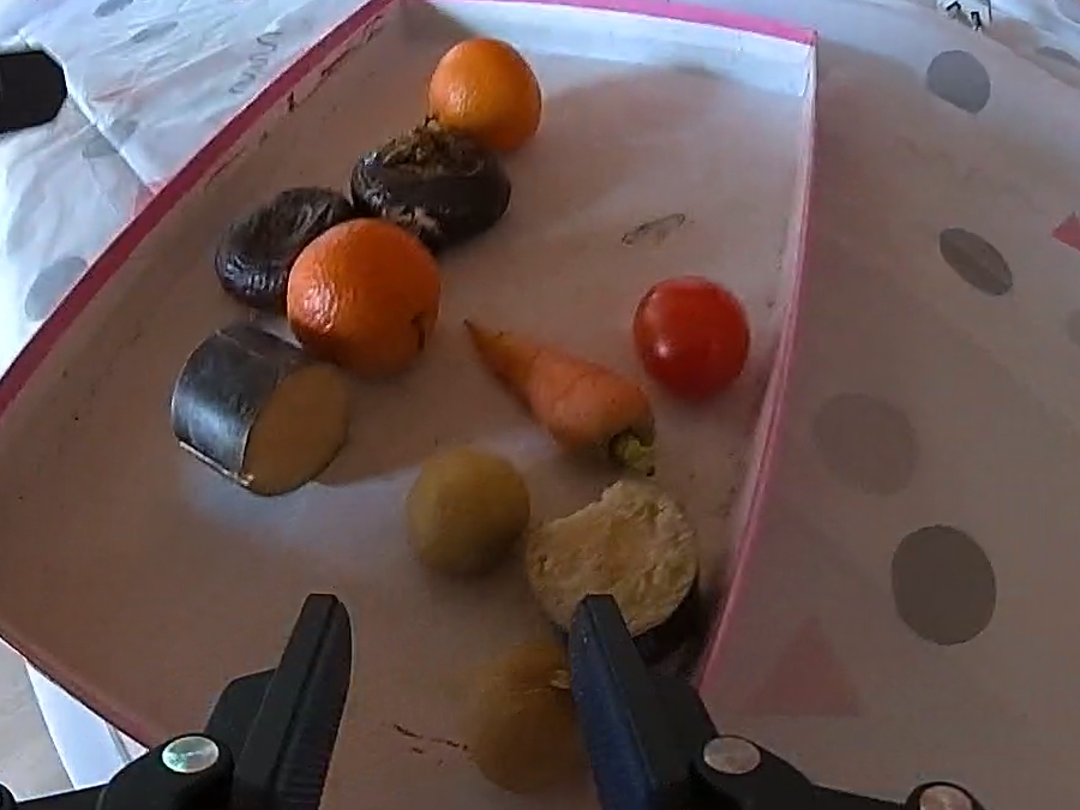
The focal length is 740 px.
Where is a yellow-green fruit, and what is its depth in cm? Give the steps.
Pixel: (471, 498)
Edges: (438, 571), (493, 455)
Size in pixels = √((493 − 438)² + (571 − 455)²) = 128 px
Actual size ≈ 2.6 cm
Distance = focal length × actual size ÷ size in pixels = 740 × 2.6 ÷ 128 = 15.0 cm
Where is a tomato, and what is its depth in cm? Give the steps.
Pixel: (690, 330)
Edges: (691, 277), (691, 399)
Size in pixels = 399 − 277 = 122 px
Actual size ≈ 2.9 cm
Distance = focal length × actual size ÷ size in pixels = 740 × 2.9 ÷ 122 = 17.6 cm
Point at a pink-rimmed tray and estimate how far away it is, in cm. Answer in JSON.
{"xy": [124, 568], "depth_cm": 17.2}
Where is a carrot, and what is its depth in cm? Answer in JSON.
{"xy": [577, 400], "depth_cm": 16.3}
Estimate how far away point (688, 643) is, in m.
0.133
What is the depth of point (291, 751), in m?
0.079
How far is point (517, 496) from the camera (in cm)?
15.0
